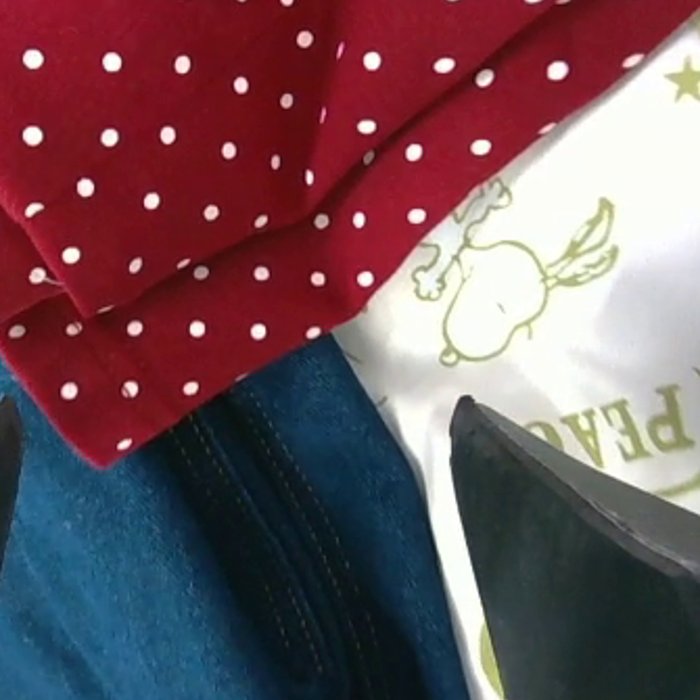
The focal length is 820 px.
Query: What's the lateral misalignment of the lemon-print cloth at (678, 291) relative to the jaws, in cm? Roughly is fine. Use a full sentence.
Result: The left-right offset of the lemon-print cloth at (678, 291) with respect to the end effector is 8 centimeters to the right.
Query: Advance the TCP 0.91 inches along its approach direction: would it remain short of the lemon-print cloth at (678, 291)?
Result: no
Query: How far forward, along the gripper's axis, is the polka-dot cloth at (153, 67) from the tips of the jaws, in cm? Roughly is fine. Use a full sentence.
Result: Along the gripper's pointing direction, the polka-dot cloth at (153, 67) lies ahead of the fingertips by 4 centimeters.
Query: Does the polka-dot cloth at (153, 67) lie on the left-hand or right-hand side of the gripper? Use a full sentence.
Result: Measured against the claw, the polka-dot cloth at (153, 67) lies left.
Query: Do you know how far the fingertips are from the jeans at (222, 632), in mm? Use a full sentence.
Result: The straight-line distance between the gripper tips and the jeans at (222, 632) is 48 millimeters.
